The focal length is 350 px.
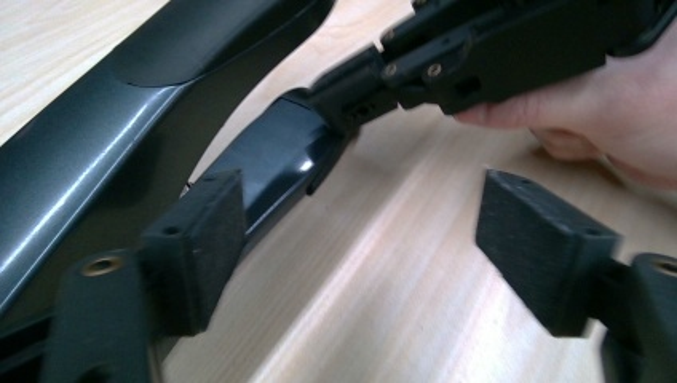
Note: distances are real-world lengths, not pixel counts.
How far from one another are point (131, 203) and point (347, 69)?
4.11 inches

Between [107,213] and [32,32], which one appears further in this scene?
[32,32]

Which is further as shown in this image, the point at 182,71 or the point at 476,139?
the point at 476,139

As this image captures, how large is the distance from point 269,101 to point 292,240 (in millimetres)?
96

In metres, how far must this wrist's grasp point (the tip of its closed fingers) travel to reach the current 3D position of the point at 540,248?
0.05

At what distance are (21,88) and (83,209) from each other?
197 millimetres

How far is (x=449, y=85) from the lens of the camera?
0.13m

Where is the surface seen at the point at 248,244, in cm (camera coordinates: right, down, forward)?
(-4.1, 2.4, 15.6)

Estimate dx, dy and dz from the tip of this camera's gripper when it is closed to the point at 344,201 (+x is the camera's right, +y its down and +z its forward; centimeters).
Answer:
(-0.7, 0.3, 6.8)

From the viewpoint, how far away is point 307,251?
0.17 m

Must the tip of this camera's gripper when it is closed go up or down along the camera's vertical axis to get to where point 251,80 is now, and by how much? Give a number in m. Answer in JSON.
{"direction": "up", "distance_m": 0.039}

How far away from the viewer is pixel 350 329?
5.79 inches

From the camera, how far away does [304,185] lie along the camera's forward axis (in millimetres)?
172

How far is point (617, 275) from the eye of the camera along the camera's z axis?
7.1cm

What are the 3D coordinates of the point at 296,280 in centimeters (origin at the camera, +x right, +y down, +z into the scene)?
(-1.9, 4.0, 15.7)

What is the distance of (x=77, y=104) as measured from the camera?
0.10 metres

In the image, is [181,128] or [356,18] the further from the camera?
[356,18]

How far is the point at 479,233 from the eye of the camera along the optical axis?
105 mm

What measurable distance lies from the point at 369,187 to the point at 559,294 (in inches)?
4.64

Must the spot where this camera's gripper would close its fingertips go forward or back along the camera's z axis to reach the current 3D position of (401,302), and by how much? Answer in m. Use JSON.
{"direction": "forward", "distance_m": 0.042}

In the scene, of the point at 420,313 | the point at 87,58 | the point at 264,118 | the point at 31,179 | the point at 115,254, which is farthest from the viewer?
the point at 87,58

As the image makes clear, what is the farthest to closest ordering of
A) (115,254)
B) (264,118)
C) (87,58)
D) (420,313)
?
(87,58)
(264,118)
(420,313)
(115,254)

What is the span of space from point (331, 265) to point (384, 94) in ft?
0.27

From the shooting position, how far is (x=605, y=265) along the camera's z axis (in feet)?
0.23

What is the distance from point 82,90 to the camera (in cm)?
9.8

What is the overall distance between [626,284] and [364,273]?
10.6 centimetres

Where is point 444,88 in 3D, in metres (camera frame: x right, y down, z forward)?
(0.040, -0.039, 0.131)
